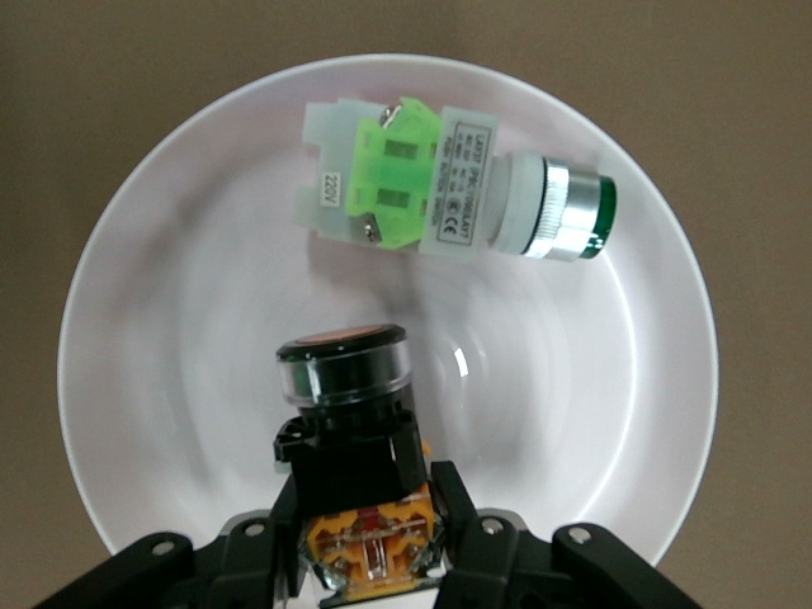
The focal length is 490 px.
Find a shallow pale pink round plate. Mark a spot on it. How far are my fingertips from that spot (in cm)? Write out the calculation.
Where the fingertips would meet: at (376, 485), depth ≈ 16.4 cm
Shallow pale pink round plate: at (165, 329), depth ≈ 14.9 cm
Forward = object depth - fingertip depth = 14.9 - 16.4 = -1.5 cm
Right of the fingertips ≈ -6.3 cm
Down from the fingertips ≈ -5.3 cm
Straight-line distance = √(forward² + right² + down²) = √((-1.5)² + (-6.3)² + (-5.3)²) = 8.4 cm
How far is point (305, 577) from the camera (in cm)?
13.2
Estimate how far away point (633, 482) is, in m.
0.152
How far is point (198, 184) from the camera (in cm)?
14.0
